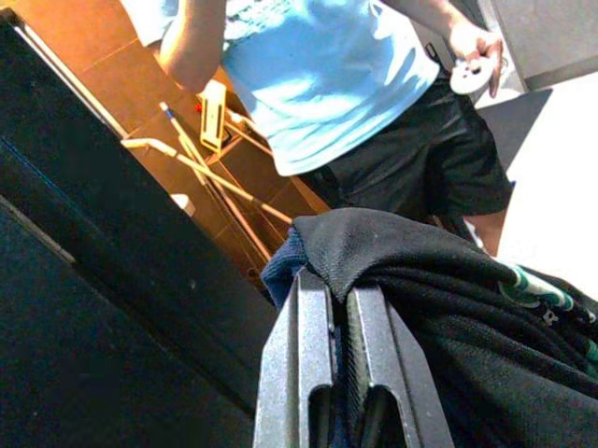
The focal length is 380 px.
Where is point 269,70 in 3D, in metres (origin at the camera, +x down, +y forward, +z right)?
(-0.276, 0.701, -0.052)

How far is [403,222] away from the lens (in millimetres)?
115

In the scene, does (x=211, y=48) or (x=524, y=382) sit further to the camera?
(x=211, y=48)

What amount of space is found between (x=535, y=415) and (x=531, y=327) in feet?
0.08

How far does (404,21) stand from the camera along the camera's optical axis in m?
0.74

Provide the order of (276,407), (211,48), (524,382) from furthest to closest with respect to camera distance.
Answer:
(211,48)
(524,382)
(276,407)

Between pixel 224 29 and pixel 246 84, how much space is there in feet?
0.40

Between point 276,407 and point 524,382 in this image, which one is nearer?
point 276,407

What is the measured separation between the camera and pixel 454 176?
789 millimetres

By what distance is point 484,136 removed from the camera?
76.4 centimetres

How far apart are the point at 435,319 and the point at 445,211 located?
794 millimetres

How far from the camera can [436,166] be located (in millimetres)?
786

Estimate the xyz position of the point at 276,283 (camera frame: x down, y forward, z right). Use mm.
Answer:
(19, 113, -6)

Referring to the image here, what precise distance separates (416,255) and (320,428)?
5.1 centimetres

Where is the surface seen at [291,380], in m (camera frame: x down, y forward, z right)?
(0.030, 0.068, -0.001)

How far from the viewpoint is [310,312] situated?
81 mm

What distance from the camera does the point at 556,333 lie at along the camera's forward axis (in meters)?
0.12

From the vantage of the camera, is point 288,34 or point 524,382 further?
point 288,34

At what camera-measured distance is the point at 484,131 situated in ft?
2.51

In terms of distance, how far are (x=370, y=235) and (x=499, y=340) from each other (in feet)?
0.14

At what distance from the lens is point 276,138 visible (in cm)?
78.2

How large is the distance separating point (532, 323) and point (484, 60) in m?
0.76

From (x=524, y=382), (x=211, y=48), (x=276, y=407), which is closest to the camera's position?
(x=276, y=407)
